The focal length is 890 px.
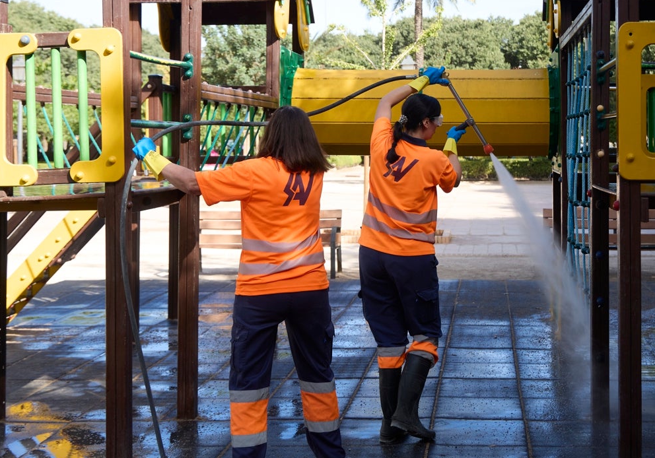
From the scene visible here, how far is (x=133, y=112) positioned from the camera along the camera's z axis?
6250 millimetres

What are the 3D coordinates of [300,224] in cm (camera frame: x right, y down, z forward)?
(-13, -2, 425)

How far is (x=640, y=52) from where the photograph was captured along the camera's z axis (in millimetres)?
4246

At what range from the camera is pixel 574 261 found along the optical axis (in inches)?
266

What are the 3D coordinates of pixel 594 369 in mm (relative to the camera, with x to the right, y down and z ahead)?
(1685, 886, 5647)

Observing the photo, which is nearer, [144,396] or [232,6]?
[144,396]

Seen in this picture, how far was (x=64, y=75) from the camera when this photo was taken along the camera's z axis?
4687cm

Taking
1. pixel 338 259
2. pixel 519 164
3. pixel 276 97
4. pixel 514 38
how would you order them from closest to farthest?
pixel 276 97 < pixel 338 259 < pixel 519 164 < pixel 514 38

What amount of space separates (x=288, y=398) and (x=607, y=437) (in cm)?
213

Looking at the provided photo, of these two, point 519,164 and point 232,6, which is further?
point 519,164

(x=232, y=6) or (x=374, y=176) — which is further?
(x=232, y=6)

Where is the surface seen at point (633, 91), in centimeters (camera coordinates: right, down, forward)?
(147, -66, 428)

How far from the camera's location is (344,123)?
333 inches

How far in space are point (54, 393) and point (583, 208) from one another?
3.99 meters

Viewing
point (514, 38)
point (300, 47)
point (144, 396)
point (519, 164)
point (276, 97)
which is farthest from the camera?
point (514, 38)

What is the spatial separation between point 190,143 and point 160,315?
14.3 ft

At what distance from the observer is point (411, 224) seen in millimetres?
4948

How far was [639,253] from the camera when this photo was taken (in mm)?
4425

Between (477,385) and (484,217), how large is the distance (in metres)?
16.2

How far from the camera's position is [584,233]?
602 cm

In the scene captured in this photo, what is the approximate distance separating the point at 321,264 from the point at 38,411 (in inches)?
106

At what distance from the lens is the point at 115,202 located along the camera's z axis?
4.58 metres

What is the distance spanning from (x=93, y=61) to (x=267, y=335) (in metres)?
54.4
